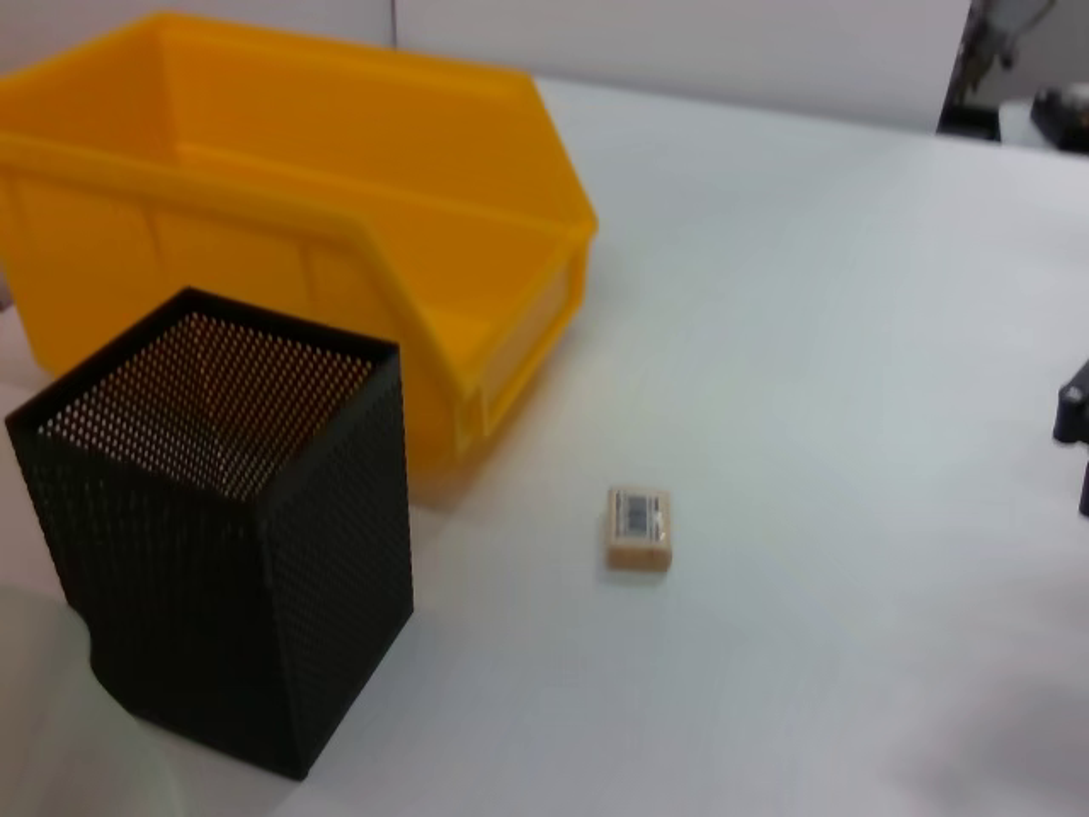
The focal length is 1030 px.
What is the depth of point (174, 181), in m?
0.344
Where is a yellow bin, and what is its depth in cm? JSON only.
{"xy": [376, 191], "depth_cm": 47.3}
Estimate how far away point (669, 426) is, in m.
0.439
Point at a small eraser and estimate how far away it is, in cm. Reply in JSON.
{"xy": [637, 535], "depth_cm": 36.7}
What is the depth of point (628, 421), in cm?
44.0
